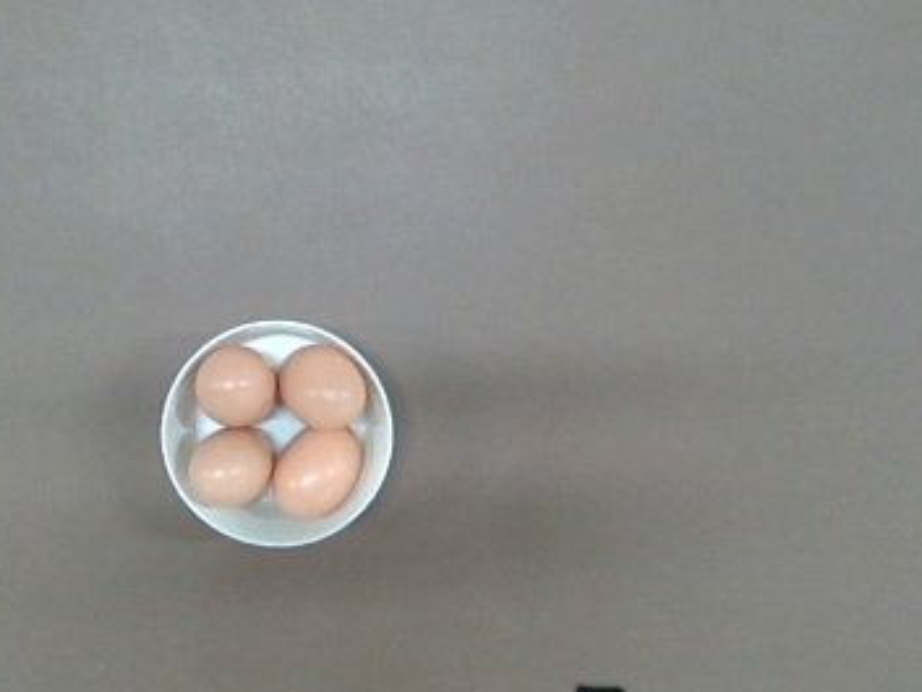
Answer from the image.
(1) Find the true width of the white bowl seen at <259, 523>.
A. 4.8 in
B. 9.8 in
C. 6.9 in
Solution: A
